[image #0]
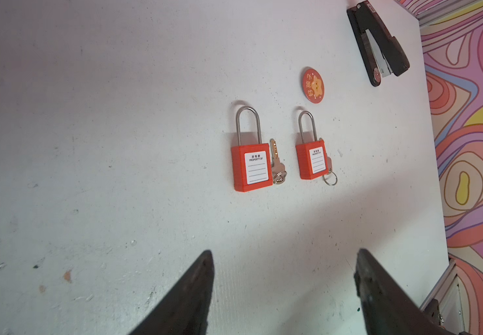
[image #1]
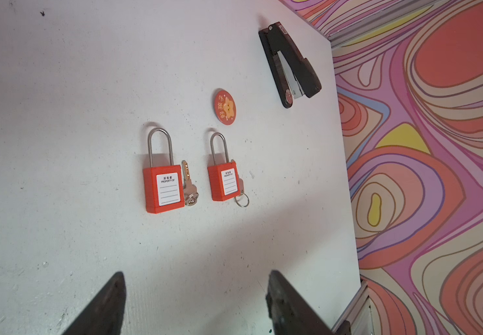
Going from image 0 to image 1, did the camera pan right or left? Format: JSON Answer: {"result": "right"}
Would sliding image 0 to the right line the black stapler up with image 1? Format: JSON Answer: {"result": "no"}
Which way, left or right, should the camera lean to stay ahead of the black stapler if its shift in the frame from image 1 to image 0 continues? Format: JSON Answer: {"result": "right"}
